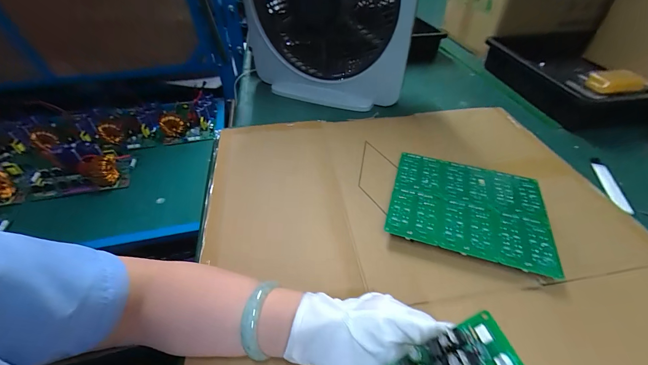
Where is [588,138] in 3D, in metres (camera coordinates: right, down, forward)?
(0.551, -0.092, 0.607)

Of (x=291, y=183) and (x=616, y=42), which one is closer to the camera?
(x=291, y=183)

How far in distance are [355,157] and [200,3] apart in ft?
1.741

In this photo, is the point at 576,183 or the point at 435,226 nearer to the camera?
the point at 435,226

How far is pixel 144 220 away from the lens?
77.6 centimetres

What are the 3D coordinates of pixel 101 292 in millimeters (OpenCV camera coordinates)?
(-195, 97, 256)

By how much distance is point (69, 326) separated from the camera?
0.235 m

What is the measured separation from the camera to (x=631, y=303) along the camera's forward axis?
340 millimetres

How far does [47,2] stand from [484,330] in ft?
4.211

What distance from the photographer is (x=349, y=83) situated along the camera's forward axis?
26.17 inches

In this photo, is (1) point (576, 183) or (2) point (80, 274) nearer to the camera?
(2) point (80, 274)

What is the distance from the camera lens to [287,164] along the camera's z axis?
2.000 ft

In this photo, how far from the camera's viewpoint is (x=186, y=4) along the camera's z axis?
0.689 m

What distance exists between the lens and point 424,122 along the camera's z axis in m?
0.648

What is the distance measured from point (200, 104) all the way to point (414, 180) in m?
0.654

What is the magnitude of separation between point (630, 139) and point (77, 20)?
1436 millimetres

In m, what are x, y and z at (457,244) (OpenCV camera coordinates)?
(0.171, 0.079, 0.374)

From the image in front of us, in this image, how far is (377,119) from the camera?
0.639 meters

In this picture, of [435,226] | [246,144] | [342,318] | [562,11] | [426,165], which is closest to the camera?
[342,318]

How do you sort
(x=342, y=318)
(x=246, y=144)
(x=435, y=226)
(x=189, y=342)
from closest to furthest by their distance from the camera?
(x=342, y=318)
(x=189, y=342)
(x=435, y=226)
(x=246, y=144)

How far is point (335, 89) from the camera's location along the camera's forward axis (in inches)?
26.64

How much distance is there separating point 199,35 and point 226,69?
0.372ft

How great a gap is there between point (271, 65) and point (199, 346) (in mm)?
631
